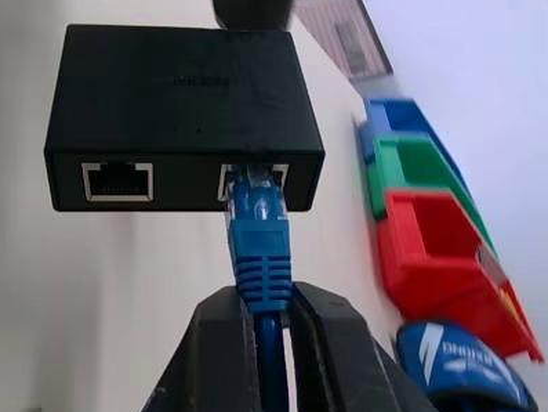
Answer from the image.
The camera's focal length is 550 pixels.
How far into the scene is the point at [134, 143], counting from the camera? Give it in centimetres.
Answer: 11.0 cm
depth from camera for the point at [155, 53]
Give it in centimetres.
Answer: 13.2 cm
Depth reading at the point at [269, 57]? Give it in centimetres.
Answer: 13.6 cm
